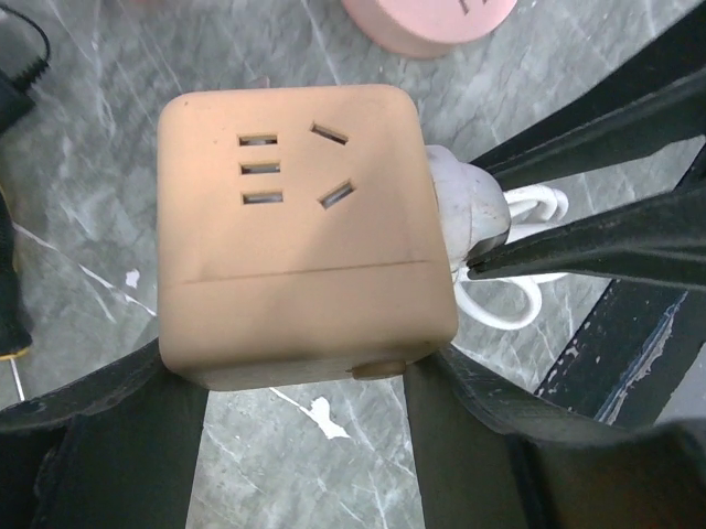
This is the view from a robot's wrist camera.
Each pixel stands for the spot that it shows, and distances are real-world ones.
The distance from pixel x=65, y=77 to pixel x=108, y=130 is 27 mm.
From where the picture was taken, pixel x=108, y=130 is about 210 mm away.
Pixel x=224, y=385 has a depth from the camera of 105 mm.
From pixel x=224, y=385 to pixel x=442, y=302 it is 52 mm.
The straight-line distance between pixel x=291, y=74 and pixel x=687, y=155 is 296 mm.
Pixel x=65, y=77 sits 201 mm from the camera.
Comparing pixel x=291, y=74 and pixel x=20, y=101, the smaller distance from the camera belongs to pixel x=20, y=101.
